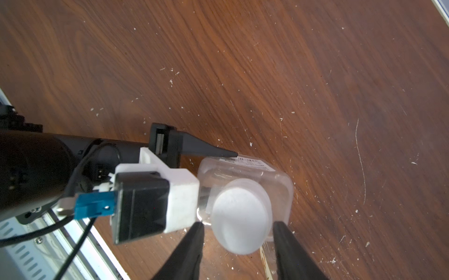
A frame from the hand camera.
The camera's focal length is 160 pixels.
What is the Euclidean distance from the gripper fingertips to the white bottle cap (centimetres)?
1
